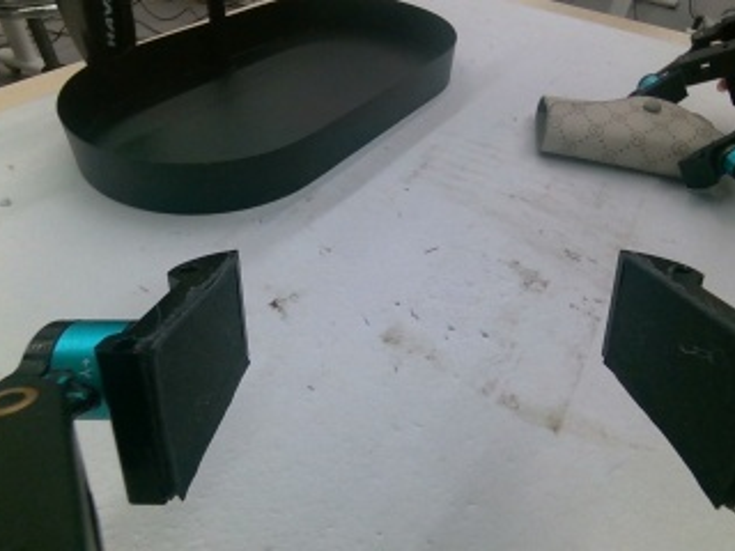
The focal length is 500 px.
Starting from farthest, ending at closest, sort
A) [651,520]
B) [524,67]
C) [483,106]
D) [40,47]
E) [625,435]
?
[40,47] → [524,67] → [483,106] → [625,435] → [651,520]

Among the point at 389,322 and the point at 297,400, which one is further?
the point at 389,322

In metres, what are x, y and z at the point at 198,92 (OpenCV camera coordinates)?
(-0.115, -0.125, 0.342)

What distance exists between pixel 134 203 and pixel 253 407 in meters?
0.14

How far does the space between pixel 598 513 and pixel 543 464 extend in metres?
0.02

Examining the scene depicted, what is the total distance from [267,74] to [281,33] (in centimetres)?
6.0

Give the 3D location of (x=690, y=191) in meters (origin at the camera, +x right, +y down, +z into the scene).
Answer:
(0.197, -0.051, 0.297)

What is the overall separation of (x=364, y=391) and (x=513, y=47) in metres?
0.40

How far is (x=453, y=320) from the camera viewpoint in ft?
0.69

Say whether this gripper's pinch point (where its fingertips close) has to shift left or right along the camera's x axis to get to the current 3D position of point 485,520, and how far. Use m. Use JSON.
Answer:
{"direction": "right", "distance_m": 0.023}

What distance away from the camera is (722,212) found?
28.4 centimetres

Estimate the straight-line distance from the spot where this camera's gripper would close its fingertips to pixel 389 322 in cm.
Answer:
9.7

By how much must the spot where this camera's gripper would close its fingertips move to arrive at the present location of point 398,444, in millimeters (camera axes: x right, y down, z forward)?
(-3, 51, 55)

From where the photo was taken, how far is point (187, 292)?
3.37 inches

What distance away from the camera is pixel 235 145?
302mm

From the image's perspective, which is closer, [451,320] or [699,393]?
[699,393]

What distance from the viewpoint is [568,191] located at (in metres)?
0.29

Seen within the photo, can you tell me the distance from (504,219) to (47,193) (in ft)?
0.79

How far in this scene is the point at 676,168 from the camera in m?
0.29

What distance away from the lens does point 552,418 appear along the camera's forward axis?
17.8cm

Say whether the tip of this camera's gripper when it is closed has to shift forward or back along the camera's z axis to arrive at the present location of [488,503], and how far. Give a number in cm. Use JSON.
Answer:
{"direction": "forward", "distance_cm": 4.2}

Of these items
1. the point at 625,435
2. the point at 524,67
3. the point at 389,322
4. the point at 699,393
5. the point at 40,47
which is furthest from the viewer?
the point at 40,47

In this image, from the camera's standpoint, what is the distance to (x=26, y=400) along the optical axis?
65 mm

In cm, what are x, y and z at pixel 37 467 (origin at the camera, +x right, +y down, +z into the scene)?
(-3.5, 2.0, 5.3)

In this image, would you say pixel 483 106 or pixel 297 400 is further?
pixel 483 106

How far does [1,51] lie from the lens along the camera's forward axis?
5.752 ft
